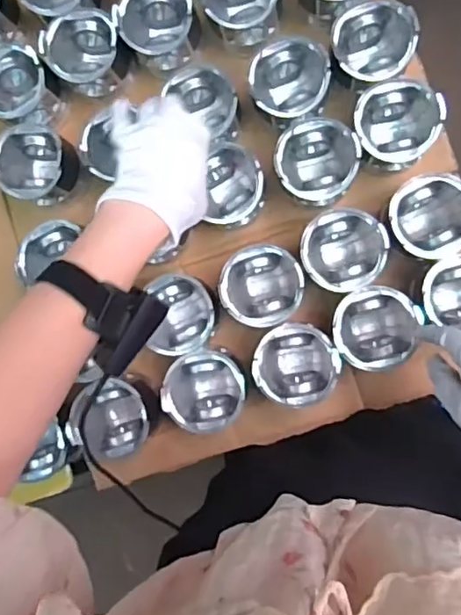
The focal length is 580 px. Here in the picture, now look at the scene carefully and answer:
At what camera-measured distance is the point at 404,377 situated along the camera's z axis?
2.143ft

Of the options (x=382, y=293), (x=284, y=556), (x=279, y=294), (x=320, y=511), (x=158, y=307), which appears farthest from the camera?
(x=279, y=294)

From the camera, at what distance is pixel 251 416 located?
669 millimetres

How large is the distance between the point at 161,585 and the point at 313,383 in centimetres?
29.8

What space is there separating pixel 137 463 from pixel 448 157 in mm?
487

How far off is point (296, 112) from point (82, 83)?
23.4 cm

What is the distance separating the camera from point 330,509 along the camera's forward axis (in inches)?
14.22

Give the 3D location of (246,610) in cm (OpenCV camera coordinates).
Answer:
(0.7, 13.4, 26.7)

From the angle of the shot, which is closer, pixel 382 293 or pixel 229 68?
pixel 382 293

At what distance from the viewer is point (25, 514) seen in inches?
12.14

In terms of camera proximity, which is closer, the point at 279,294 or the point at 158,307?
the point at 158,307

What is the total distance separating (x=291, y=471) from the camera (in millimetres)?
647

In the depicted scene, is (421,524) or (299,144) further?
(299,144)

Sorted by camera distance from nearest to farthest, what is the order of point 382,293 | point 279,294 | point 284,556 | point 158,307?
1. point 284,556
2. point 158,307
3. point 382,293
4. point 279,294

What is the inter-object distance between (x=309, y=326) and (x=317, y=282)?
0.145ft

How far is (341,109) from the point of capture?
648 millimetres

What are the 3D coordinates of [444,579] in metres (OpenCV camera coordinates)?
(0.091, 0.115, 0.256)

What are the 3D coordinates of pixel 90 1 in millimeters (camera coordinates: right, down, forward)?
(-152, -335, 610)

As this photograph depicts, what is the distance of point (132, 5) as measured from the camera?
1.980 feet

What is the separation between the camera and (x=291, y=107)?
59.0 centimetres

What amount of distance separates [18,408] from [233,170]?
356 mm

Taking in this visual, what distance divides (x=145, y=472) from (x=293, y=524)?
0.368m

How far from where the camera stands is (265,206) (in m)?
0.643
